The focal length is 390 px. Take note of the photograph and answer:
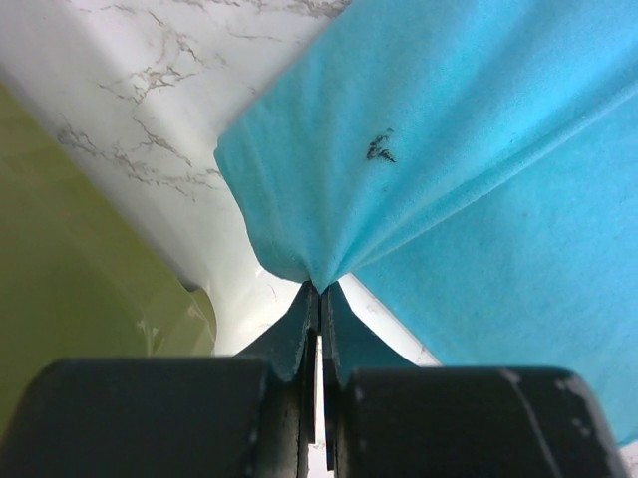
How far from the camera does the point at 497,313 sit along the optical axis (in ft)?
0.759

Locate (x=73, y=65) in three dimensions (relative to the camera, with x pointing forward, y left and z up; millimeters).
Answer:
(196, 128, 89)

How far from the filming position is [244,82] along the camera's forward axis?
194mm

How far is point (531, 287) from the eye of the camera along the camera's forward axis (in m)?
0.223

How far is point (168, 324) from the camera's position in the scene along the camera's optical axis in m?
0.187

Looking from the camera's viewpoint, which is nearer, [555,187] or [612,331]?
[555,187]

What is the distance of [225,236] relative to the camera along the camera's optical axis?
0.227 m

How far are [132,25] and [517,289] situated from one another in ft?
0.809

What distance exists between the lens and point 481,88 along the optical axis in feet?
0.496

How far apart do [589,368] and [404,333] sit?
11.9 cm

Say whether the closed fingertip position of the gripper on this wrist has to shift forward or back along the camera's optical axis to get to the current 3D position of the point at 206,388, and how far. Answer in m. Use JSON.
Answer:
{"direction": "back", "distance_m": 0.117}

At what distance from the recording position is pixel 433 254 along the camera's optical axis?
0.219m

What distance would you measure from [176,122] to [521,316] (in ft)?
0.733

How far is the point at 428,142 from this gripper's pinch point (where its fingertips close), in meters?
0.071

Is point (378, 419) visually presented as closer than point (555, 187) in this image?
Yes

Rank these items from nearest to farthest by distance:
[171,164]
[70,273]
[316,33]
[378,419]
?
[378,419] < [70,273] < [316,33] < [171,164]

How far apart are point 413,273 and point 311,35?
0.135 meters

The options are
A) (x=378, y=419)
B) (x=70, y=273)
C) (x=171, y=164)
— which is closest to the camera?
(x=378, y=419)

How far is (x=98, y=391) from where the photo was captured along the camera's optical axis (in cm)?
3.3

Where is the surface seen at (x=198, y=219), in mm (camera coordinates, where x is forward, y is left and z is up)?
(224, 72, 12)

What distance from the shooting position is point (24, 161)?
0.163m

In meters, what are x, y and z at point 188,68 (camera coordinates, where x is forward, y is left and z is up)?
(0.193, 0.068, 0.086)

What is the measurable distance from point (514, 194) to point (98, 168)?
0.227 metres

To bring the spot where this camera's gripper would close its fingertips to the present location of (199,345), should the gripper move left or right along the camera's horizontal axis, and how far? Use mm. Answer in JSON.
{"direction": "left", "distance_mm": 63}

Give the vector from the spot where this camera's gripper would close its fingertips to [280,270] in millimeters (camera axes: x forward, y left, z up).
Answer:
(14, 17, 6)

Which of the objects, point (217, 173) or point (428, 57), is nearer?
point (428, 57)

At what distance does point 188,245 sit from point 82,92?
97 millimetres
